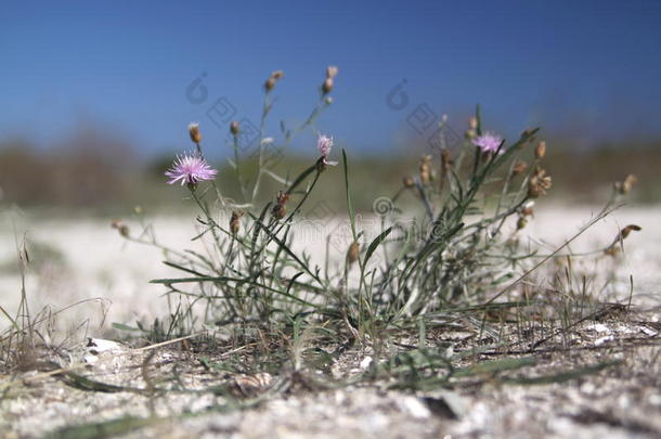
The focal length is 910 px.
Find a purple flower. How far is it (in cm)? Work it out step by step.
Location: (190, 170)
Edges: (165, 173), (215, 169)
Span in the image = sqrt((215 - 165)^2 + (173 - 169)^2) = 50 px
Real span: about 2.7 cm
Distance from the camera = focal length * real span / span in the image = 910 * 2.7 / 50 = 49.1 cm
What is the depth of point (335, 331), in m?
0.532
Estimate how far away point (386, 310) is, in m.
0.545
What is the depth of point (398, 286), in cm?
55.9
